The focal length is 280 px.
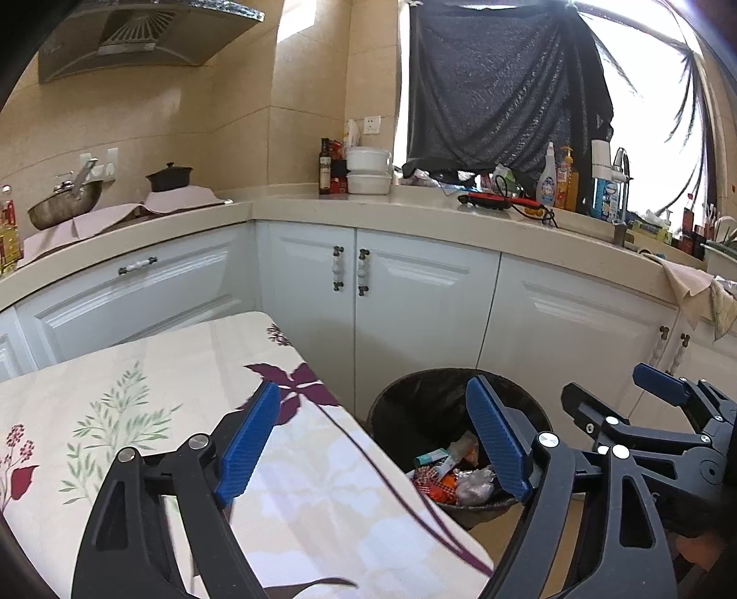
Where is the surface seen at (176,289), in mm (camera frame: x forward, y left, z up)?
(663, 557, 58)

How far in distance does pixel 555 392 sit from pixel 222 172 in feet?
4.745

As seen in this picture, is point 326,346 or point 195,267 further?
point 326,346

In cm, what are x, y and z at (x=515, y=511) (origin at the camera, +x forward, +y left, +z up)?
(61.1, -43.1, -61.1)

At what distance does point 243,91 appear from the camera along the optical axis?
2.690 ft

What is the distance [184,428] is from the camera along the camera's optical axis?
0.233 meters

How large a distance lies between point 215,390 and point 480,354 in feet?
1.776

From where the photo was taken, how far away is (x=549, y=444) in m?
0.069

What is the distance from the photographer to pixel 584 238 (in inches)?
15.36

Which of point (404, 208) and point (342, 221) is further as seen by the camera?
point (342, 221)

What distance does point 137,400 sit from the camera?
250 millimetres

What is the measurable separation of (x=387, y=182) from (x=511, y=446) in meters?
1.137

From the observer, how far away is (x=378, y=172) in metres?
1.031

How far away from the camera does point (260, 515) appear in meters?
0.167

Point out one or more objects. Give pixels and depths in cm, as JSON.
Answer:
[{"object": "bin", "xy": [415, 406], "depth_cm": 46.3}, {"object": "floral cloth", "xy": [138, 392], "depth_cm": 26.4}]

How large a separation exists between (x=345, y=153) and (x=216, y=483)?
3.980ft

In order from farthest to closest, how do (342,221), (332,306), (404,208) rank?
(332,306) > (342,221) > (404,208)

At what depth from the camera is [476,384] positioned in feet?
0.357
